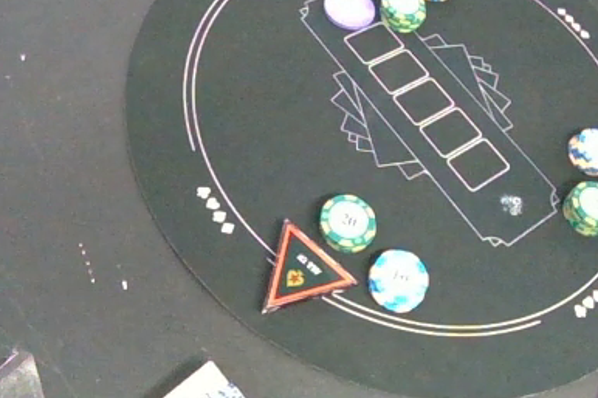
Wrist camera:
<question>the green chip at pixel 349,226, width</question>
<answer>4.1 cm</answer>
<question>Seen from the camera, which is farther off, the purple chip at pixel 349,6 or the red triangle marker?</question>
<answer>the purple chip</answer>
